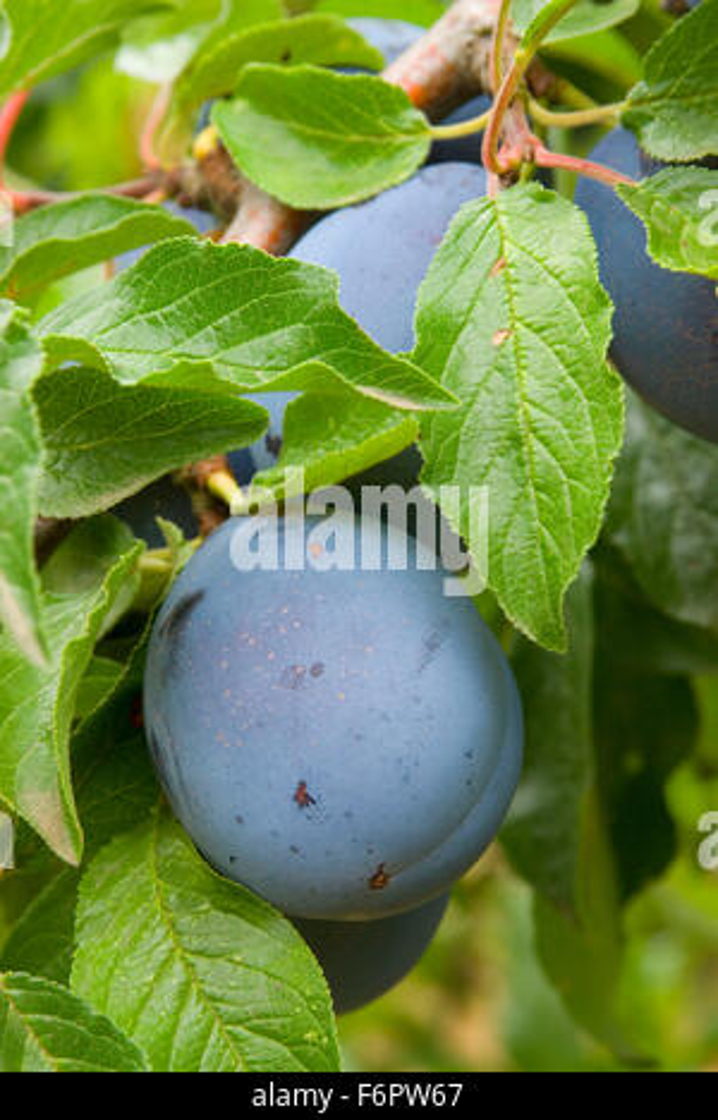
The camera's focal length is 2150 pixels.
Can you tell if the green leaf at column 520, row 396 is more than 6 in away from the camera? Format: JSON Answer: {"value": true}
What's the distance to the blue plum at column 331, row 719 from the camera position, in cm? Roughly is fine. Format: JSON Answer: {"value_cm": 25}
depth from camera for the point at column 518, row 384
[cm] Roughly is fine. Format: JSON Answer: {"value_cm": 25}
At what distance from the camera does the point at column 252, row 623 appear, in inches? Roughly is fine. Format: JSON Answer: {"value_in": 10}
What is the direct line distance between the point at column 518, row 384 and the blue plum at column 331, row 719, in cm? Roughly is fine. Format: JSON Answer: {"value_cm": 4}
